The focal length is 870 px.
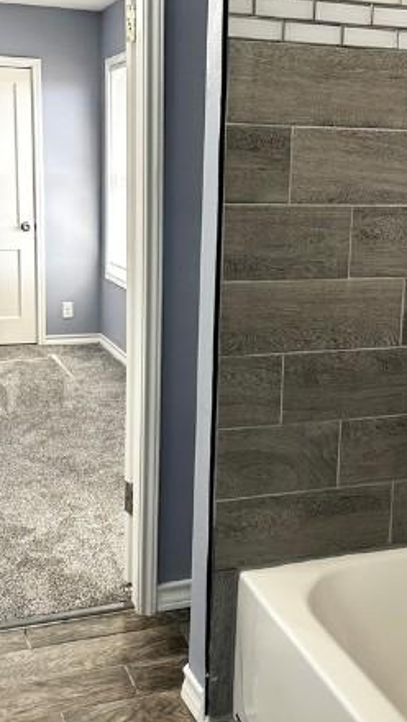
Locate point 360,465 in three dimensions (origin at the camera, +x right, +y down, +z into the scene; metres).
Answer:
(0.42, 0.28, 2.34)

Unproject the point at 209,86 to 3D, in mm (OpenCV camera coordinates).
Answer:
(14, -664, 2079)

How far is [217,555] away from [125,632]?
2.37ft

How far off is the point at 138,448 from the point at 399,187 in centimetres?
119

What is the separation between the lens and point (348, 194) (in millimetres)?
2160

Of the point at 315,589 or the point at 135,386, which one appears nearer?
the point at 315,589

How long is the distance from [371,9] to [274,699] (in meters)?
1.66

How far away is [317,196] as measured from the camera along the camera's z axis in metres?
2.13

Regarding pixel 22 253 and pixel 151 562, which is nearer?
pixel 151 562

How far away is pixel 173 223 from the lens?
2.71m

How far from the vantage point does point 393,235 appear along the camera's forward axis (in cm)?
222

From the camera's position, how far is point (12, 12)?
19.7 feet

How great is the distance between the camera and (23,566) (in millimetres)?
3180

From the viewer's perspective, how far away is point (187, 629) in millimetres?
2816

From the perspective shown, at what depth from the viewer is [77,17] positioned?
20.2 feet

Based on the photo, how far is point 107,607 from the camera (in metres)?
2.94

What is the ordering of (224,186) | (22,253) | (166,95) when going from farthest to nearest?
(22,253) > (166,95) > (224,186)

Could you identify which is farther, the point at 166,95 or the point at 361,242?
the point at 166,95

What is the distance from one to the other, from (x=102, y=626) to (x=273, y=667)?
36.7 inches

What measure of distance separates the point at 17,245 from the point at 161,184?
3994 mm

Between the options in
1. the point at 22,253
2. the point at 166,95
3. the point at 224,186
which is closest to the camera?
the point at 224,186

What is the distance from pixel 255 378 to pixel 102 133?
4622 mm

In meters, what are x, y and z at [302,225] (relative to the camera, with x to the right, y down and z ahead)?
(0.24, -0.33, 2.13)
